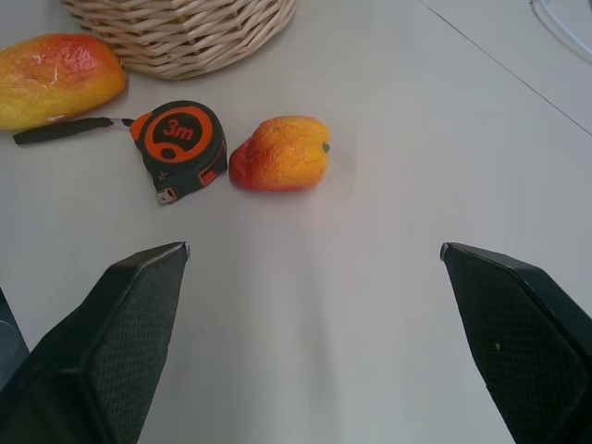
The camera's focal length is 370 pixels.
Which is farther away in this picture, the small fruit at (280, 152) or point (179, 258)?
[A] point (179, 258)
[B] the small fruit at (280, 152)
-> [B]
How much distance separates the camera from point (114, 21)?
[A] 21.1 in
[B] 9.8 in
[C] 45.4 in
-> [B]
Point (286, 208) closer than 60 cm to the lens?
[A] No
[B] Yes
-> [B]
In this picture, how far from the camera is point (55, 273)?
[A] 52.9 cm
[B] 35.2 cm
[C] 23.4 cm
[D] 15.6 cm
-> [C]
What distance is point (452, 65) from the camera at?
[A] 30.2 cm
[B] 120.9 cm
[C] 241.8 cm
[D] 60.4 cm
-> [A]
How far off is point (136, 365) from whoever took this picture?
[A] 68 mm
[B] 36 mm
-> [A]
